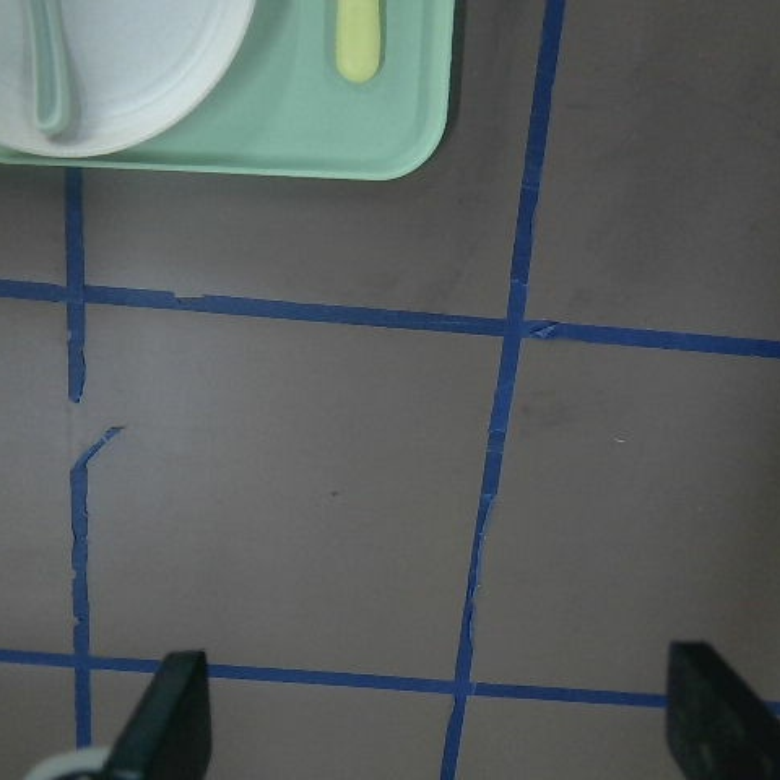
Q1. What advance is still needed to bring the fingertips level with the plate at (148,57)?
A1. Roughly 0.244 m.

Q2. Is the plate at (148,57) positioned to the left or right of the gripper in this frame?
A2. Left, judging by the image.

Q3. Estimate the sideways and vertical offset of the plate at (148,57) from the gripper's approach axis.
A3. It's 0.130 m left and 0.204 m up in the gripper's frame.

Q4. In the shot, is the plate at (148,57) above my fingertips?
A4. Yes.

